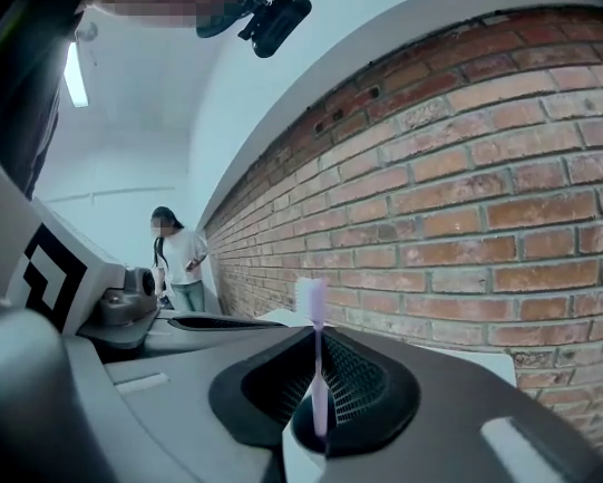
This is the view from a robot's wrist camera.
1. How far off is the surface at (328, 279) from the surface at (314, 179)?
31.0cm
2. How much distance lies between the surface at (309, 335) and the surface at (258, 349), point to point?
3.4cm
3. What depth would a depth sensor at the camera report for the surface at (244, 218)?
97.4cm
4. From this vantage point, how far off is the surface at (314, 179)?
49.2cm
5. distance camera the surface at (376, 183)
34.5cm
